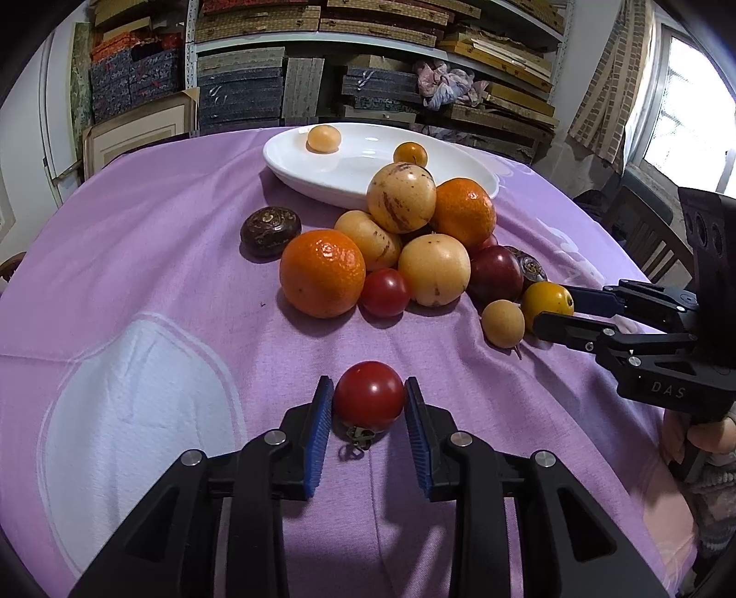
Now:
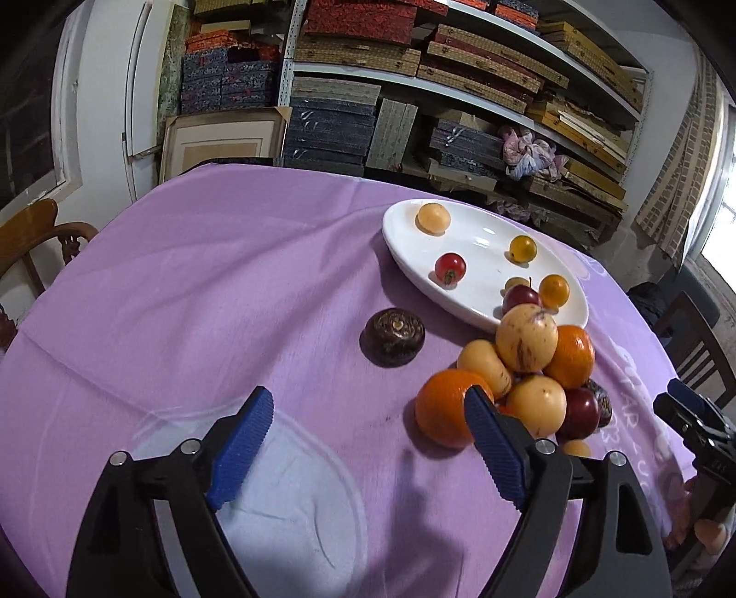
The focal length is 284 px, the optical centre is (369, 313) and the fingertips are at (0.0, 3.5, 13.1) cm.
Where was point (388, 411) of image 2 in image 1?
[264, 298]
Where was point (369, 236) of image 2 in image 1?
[262, 167]
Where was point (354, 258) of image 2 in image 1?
[243, 185]
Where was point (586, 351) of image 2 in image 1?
[479, 199]
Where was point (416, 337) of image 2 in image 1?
[289, 227]
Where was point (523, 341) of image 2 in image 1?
[388, 193]
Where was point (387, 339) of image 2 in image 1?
[257, 233]
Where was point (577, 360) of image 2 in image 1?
[467, 207]
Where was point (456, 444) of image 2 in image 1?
[331, 311]
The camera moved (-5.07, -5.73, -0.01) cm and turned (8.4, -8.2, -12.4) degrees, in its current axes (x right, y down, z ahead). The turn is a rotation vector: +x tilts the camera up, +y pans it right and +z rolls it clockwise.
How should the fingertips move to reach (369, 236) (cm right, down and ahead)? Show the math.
Match in image 1: (262, 167)
Lens distortion: too large to triangulate
Estimated depth ≈ 30.9 cm
Right of the camera ≈ 0.0 cm
Down from the camera ≈ -8.6 cm
Offset = (right, down, depth) − fingertips = (0.0, -8.6, 30.9) − (0.0, 3.5, 13.1) = (0.0, -12.1, 17.8) cm
Between the fingers? no
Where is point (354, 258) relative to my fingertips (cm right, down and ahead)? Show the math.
Match in image 1: (243, 185)
Lens distortion: too large to triangulate
Estimated depth ≈ 27.3 cm
Right of the camera = (x − centre x) × depth / focal length = (354 − 369) × 27.3 / 284 = -1.4 cm
Down from the camera = (y − centre y) × depth / focal length = (258 − 313) × 27.3 / 284 = -5.3 cm
Offset = (right, down, depth) − fingertips = (-1.4, -5.3, 27.3) − (0.0, 3.5, 13.1) = (-1.4, -8.8, 14.2) cm
Between the fingers? no
